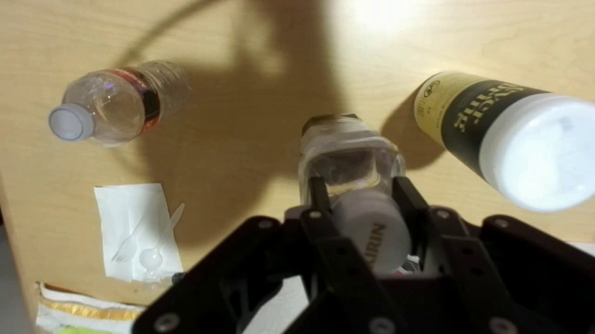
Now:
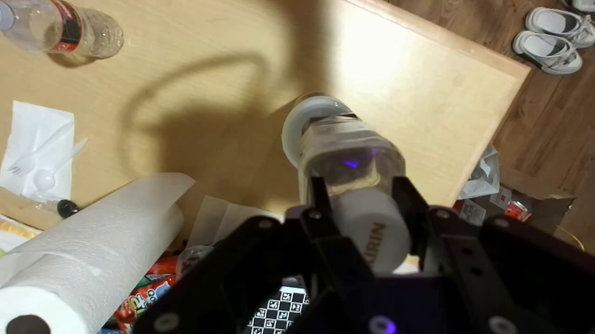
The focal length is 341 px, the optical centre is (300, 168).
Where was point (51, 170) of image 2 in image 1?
[155, 247]
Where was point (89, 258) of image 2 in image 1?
out of view
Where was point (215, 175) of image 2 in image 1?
hidden
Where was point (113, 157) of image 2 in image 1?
[214, 216]
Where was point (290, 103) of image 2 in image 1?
[405, 97]
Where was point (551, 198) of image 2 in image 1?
out of view
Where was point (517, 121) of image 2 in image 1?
out of view
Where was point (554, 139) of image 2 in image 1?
out of view
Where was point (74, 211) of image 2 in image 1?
hidden
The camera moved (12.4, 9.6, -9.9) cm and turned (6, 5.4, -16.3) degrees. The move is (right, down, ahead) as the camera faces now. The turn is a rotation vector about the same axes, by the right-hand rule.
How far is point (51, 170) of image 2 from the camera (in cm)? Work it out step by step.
Same point in image 1: (155, 247)
Lens distortion: small
Corrected for the turn = (155, 247) rotated by (-6, -5.4, 16.3) degrees = (88, 238)
Disparity in y = 238 - 170 = 68 px
Pixels from centre = 238 - 168 = 70 px
Depth = (focal length * move down - pixels from centre * move ahead) / disparity = (341 * 9.6 - 70 * (-9.9)) / 68 = (3273.6 - (-693)) / 68 = 3966.6 / 68 = 58.3 cm
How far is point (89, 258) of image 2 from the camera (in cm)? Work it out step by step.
Same point in image 1: out of view, so can't triangulate
Depth by eye: about 32.5 cm
